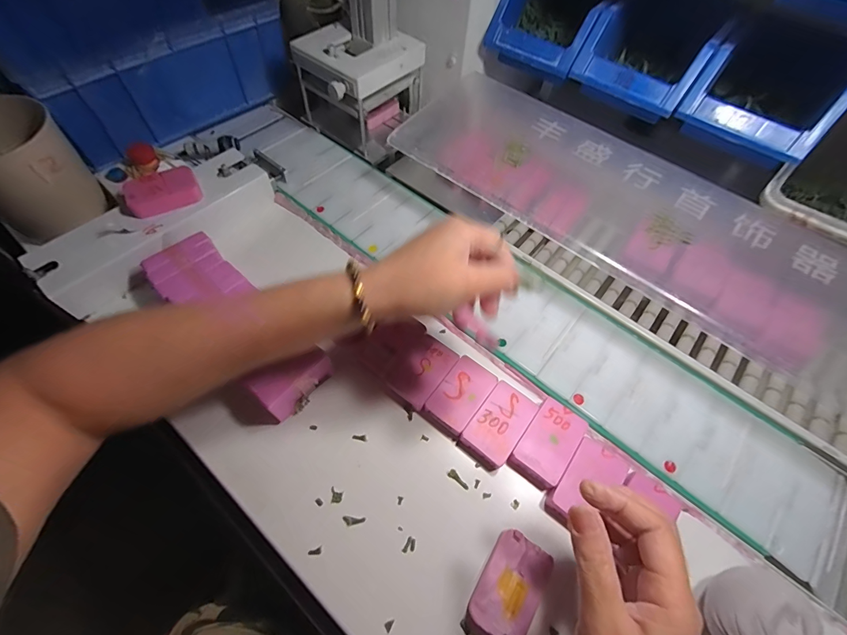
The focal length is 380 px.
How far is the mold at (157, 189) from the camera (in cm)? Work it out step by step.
Edge pixels: (124, 203), (198, 182)
Physical size ≈ 8.6 cm
Size in the image = √((198 − 124)² + (203 − 182)²) = 77 px
Depth = focal length × physical size ÷ size in the image = 380 × 8.6 ÷ 77 = 42.4 cm
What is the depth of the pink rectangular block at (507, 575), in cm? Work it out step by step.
Edge pixels: (516, 529), (471, 634)
Physical size ≈ 9.0 cm
Size in the image = √((516 − 471)² + (634 − 529)²) = 114 px
Depth = focal length × physical size ÷ size in the image = 380 × 9.0 ÷ 114 = 30.0 cm
